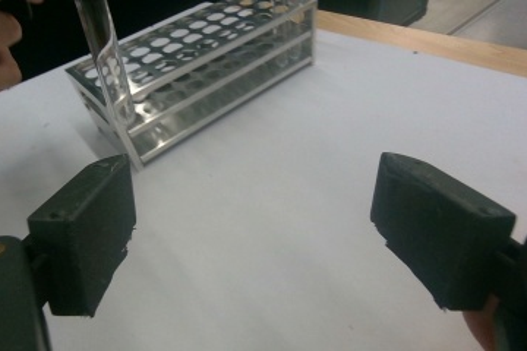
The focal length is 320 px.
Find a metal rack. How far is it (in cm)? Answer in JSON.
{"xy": [202, 63], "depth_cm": 28.0}
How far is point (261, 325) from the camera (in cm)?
18.5
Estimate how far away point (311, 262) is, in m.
0.207
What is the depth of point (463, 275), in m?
0.071
